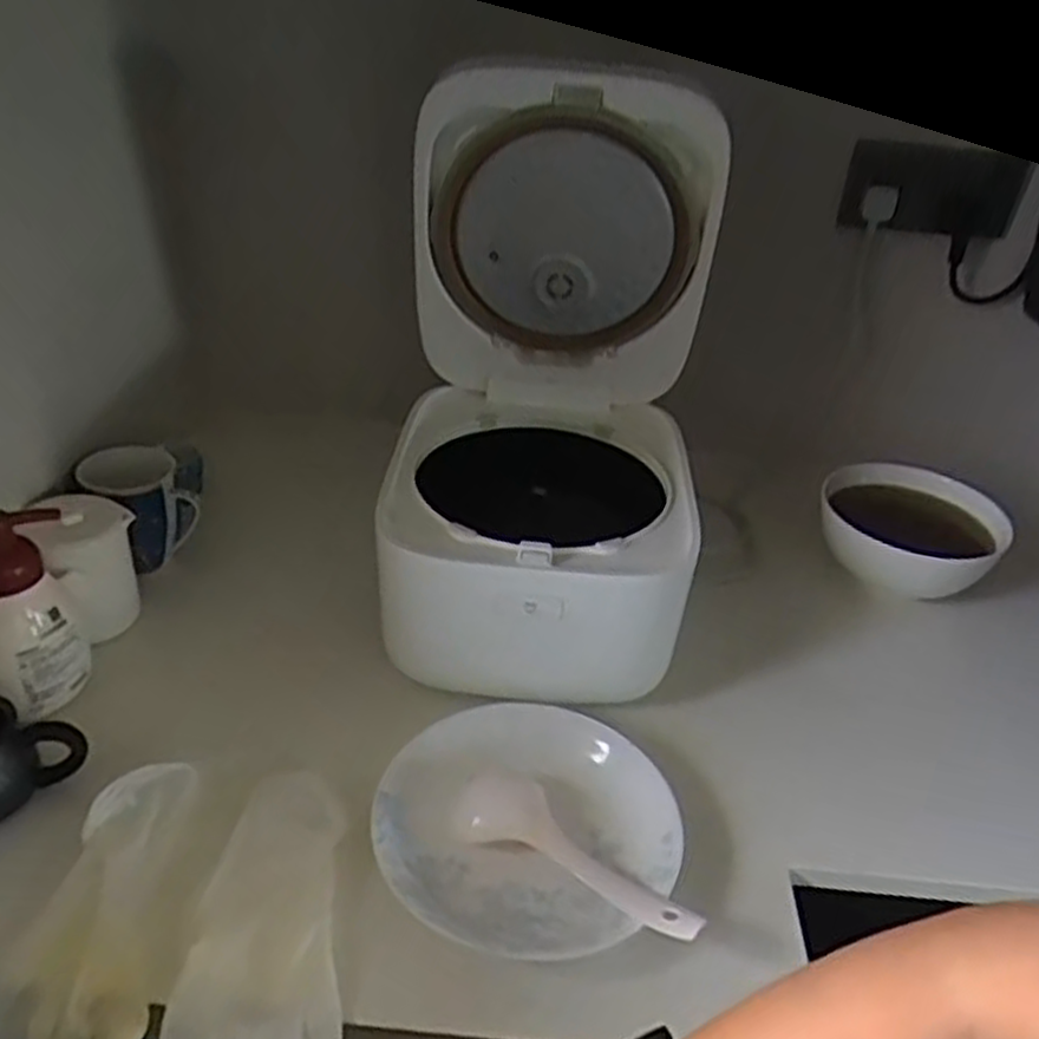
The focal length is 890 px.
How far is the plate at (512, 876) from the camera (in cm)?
59.3
